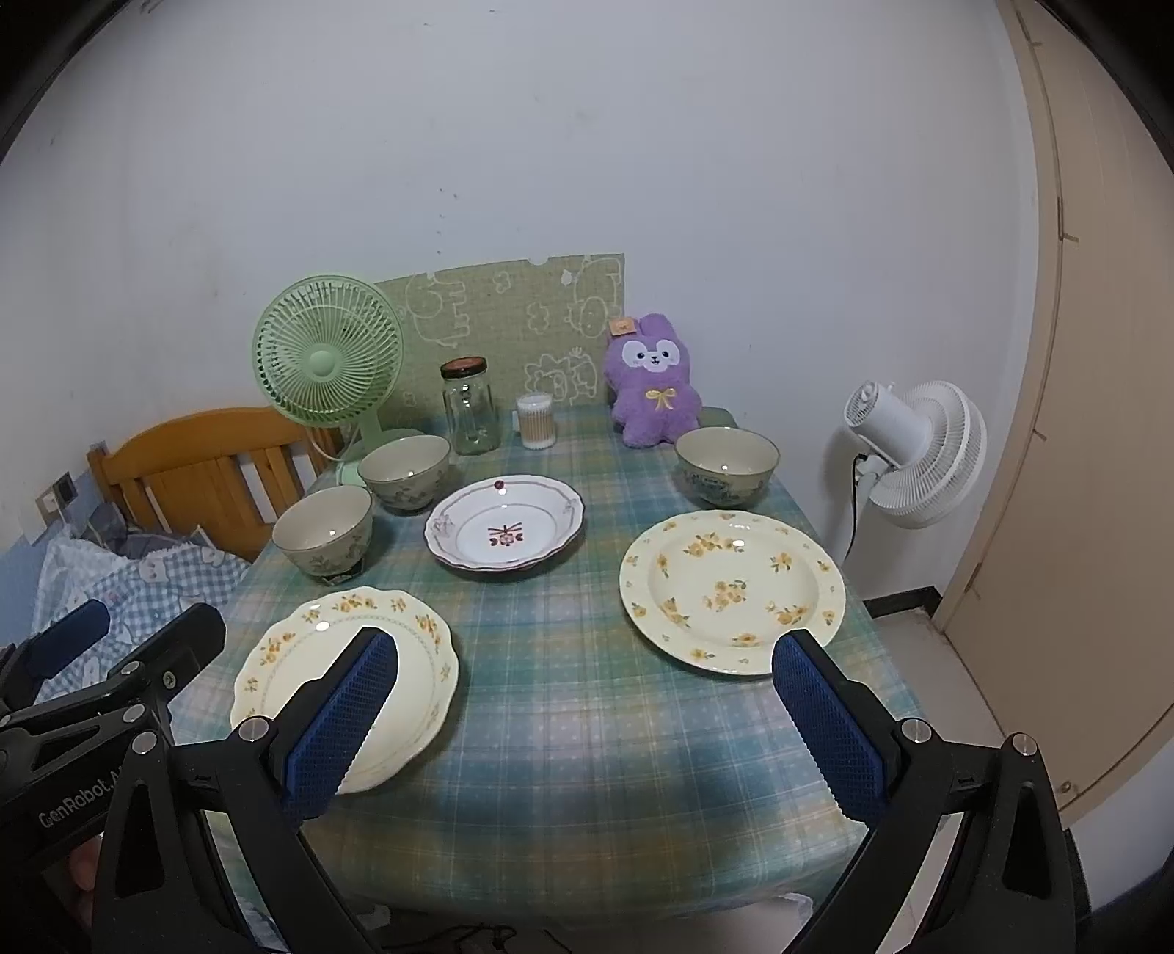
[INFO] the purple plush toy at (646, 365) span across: 119 mm.
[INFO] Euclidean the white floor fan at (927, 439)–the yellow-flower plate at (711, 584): 544 mm.
